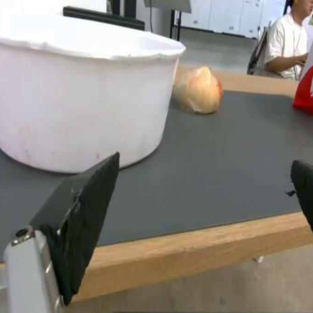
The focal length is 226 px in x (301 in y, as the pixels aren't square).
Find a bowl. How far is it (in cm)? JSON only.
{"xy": [71, 92], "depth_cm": 20.0}
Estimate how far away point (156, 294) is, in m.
1.04
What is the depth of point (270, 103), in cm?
57.9
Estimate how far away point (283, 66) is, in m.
1.95
